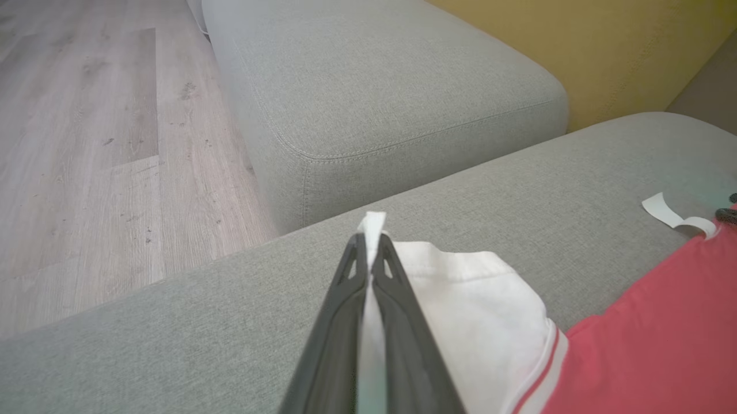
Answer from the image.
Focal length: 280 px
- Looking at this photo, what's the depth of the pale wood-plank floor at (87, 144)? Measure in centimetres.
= 85.3
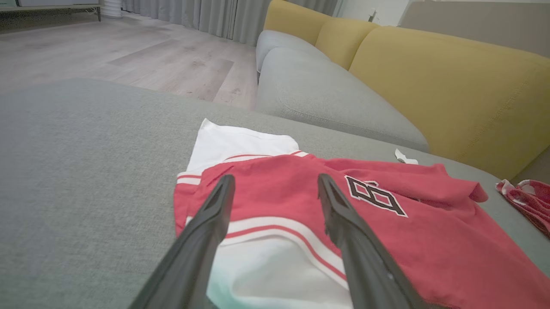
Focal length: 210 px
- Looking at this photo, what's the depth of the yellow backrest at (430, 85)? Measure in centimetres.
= 79.2
